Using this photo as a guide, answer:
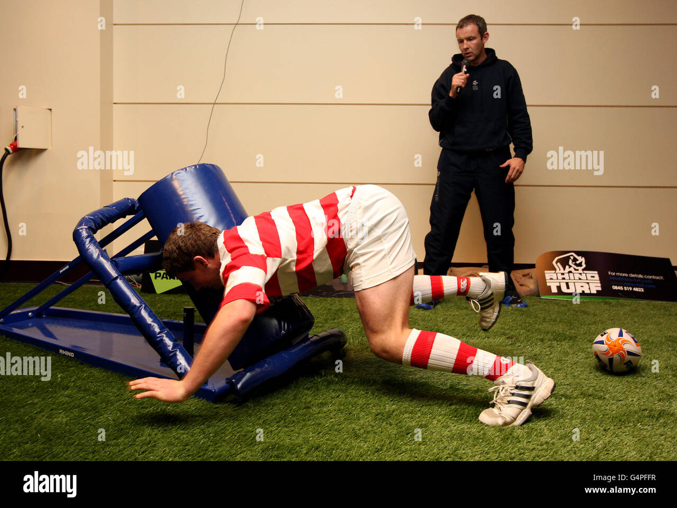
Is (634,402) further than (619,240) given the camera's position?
No

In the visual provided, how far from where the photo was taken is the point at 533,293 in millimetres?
3448

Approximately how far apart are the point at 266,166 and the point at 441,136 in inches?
53.6

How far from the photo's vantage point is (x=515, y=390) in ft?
4.85

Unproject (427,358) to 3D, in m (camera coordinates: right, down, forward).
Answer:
(0.27, 0.32, 1.53)

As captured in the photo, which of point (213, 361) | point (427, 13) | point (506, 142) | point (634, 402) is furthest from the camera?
point (427, 13)

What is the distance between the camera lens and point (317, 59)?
3.74 m

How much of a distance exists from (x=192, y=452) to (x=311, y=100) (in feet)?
9.70

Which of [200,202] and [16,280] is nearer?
[200,202]

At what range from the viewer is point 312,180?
12.6 ft

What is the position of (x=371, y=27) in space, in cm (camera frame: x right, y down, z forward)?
(24, -167, 369)

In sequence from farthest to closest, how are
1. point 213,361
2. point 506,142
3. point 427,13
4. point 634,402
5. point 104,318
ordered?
point 427,13 > point 506,142 > point 104,318 > point 634,402 > point 213,361

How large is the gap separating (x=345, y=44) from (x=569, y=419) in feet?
10.1

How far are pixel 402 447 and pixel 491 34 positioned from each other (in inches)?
128

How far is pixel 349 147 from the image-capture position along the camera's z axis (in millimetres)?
3789

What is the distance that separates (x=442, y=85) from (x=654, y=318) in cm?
183

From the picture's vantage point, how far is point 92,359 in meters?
1.97

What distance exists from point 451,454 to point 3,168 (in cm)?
375

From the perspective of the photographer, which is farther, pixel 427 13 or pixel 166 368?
pixel 427 13

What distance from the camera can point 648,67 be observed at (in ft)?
12.0

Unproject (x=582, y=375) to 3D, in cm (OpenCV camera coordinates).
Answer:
(92, 46, 189)

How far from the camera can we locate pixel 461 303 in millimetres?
3082

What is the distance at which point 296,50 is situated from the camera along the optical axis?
3.73 meters
